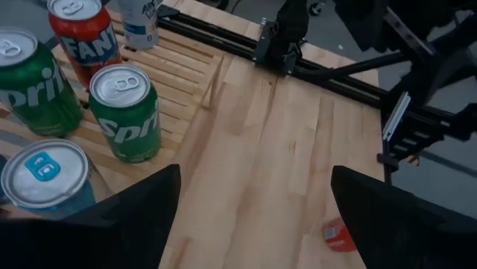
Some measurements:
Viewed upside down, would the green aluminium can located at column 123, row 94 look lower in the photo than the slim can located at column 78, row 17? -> no
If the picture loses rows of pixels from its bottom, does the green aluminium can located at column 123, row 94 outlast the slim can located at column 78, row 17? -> no
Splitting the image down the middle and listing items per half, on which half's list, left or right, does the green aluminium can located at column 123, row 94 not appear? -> right
